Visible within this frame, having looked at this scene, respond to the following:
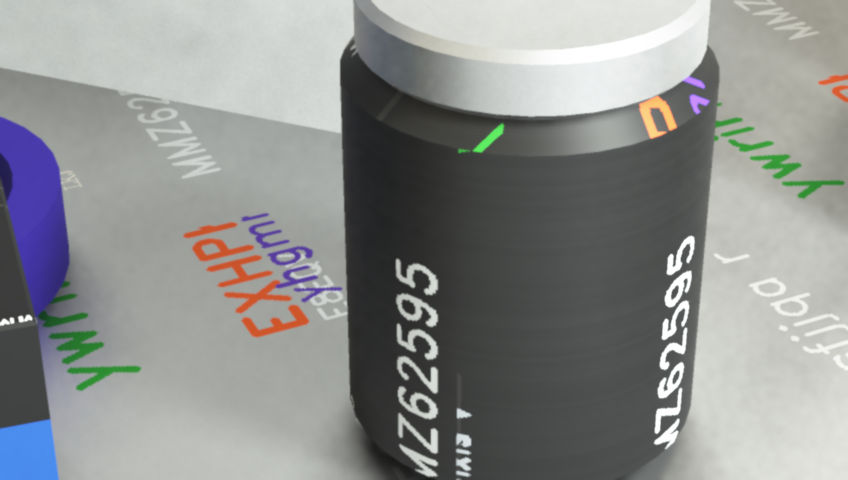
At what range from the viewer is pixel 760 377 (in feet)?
1.475

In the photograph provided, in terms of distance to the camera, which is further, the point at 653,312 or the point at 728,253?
the point at 728,253

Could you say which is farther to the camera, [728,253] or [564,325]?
[728,253]

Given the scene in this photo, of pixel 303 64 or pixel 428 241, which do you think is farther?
pixel 303 64

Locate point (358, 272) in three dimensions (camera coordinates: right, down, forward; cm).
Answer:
(-1.4, 0.7, 40.1)

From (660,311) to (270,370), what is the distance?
10.8 cm

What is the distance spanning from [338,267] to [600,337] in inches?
4.83

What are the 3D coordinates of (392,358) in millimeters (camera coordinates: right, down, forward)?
(-7, 25, 400)

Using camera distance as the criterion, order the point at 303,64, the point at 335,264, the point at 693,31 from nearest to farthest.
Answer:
the point at 693,31 < the point at 335,264 < the point at 303,64

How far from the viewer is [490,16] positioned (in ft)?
1.200

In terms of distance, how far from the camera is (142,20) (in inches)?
22.11

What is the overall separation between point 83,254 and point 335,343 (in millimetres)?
80

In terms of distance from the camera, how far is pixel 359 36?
378 mm

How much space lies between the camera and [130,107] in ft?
1.866

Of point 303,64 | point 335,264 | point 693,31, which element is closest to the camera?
point 693,31

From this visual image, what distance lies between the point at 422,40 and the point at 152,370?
0.134 metres

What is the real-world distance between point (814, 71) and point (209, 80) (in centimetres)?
18.9

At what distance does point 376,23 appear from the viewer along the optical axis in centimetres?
36.8

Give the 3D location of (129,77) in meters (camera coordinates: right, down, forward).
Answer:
(-0.091, -0.050, 0.574)

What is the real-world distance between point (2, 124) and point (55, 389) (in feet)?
0.314

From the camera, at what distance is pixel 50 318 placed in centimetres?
47.2

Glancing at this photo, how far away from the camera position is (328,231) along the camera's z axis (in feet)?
1.664

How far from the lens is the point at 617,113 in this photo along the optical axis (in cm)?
36.4
